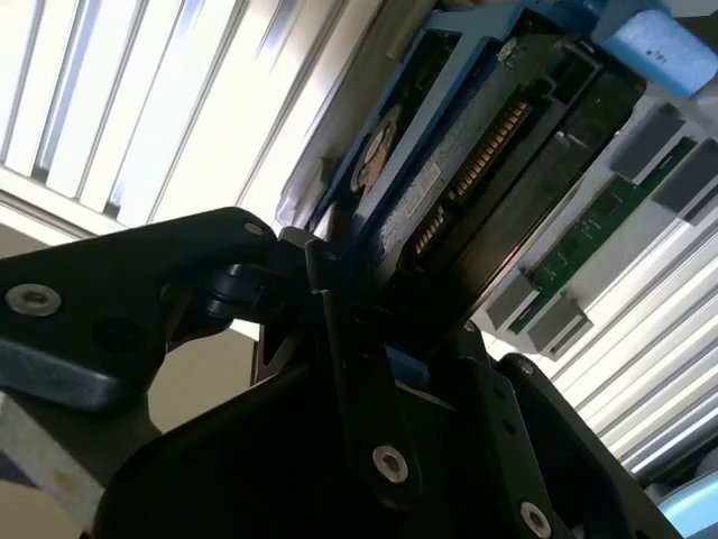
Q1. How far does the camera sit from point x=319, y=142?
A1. About 9.3 inches.

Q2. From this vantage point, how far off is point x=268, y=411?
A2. Around 2.8 inches.

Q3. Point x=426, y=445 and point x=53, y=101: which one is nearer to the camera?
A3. Point x=426, y=445, it seems.

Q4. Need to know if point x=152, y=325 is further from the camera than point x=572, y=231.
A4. nope

